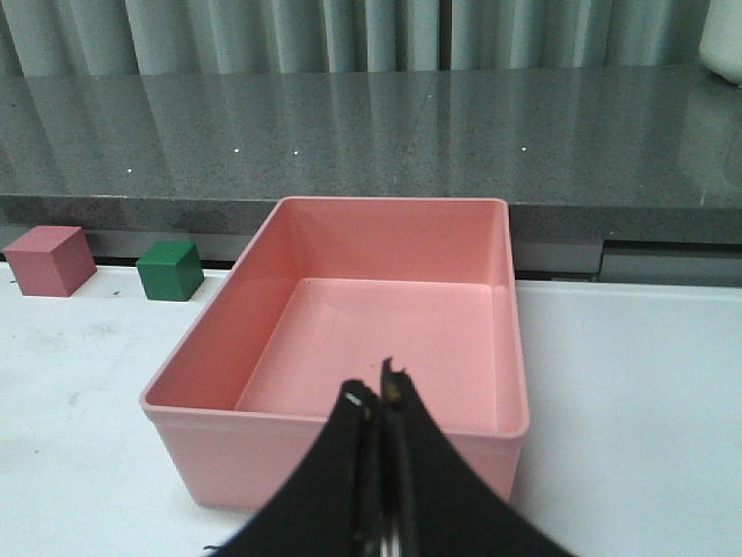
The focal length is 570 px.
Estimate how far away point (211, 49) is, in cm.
123.8
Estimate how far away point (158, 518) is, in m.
0.404
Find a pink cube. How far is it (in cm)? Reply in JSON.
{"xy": [50, 260], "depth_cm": 63.9}
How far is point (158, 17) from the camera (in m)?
1.214
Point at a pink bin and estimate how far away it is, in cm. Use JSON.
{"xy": [346, 283], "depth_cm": 64.6}
